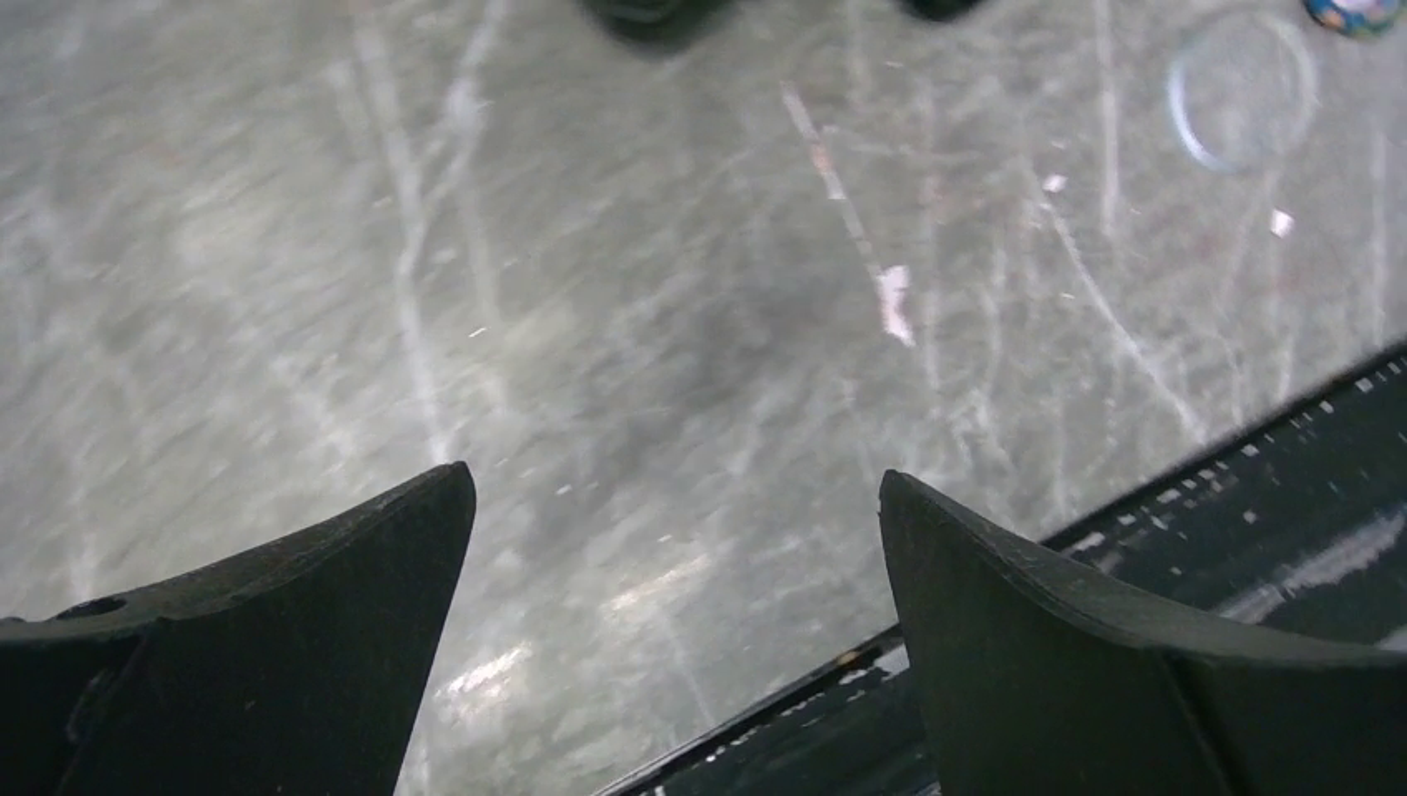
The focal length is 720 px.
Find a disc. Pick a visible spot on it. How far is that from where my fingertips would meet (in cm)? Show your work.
Where the fingertips would meet: pixel (672, 486), depth: about 14.9 cm
Disc: pixel (1235, 113), depth: about 29.5 cm
Ahead = object depth - fingertip depth = 29.5 - 14.9 = 14.6 cm
Right of the fingertips: about 22.8 cm
Down from the fingertips: about -13.8 cm
Total distance = sqrt(ahead^2 + right^2 + down^2) = sqrt(14.6^2 + 22.8^2 + (-13.8)^2) = 30.4 cm
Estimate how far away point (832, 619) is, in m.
0.30
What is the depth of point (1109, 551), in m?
0.31
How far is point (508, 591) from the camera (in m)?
0.28
